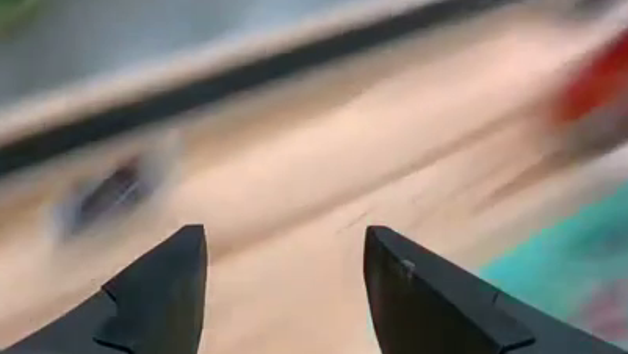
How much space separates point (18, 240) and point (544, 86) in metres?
0.410

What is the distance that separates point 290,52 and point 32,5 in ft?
4.095

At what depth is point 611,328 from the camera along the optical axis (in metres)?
0.346

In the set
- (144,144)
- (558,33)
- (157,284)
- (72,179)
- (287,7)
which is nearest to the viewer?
(157,284)

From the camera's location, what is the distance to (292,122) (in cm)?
35.1

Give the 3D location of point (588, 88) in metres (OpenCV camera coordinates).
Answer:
(0.184, -0.061, 0.369)

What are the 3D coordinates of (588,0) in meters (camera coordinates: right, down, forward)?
(0.247, -0.162, 0.494)

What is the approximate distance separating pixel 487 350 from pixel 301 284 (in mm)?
245

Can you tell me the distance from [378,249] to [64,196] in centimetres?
23.2

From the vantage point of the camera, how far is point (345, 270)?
31.9 cm

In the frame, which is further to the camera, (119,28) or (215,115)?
(119,28)

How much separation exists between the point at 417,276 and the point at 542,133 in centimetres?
36.8

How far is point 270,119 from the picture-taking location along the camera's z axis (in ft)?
1.138

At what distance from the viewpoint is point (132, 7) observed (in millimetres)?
1384

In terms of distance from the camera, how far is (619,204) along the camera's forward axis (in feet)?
1.322

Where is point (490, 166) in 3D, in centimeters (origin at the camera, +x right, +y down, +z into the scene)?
(12.7, -0.8, 39.0)

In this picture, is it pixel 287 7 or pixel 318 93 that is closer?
pixel 318 93

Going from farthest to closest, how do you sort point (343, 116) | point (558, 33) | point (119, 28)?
1. point (119, 28)
2. point (558, 33)
3. point (343, 116)

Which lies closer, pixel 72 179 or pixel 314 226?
pixel 72 179

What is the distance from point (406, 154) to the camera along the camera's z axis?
0.371 m

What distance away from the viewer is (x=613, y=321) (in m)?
0.349

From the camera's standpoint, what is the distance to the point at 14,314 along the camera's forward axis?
0.247 metres

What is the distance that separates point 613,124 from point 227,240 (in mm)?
272
